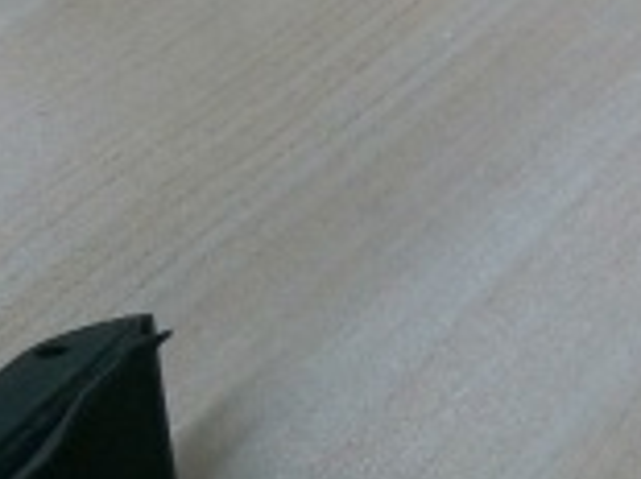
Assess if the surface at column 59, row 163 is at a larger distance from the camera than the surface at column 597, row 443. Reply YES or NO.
YES
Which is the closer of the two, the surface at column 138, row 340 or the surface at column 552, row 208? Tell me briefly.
That would be the surface at column 138, row 340.
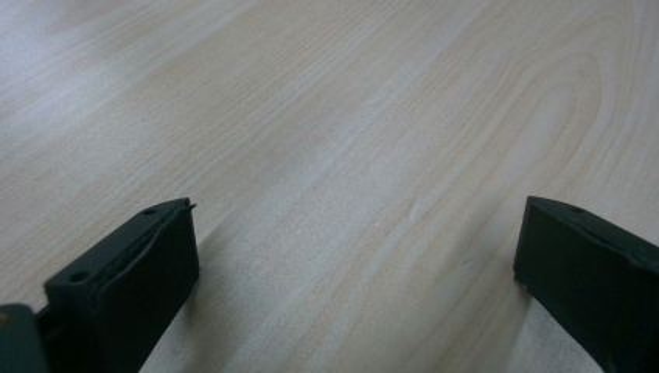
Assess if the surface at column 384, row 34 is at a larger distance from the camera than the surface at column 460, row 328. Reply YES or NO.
YES
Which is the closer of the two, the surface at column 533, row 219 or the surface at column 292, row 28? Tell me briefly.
That would be the surface at column 533, row 219.
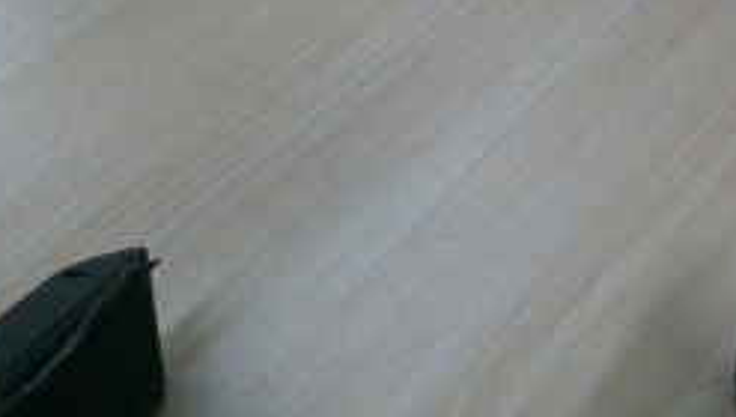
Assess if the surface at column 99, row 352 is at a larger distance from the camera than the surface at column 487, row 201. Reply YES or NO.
NO
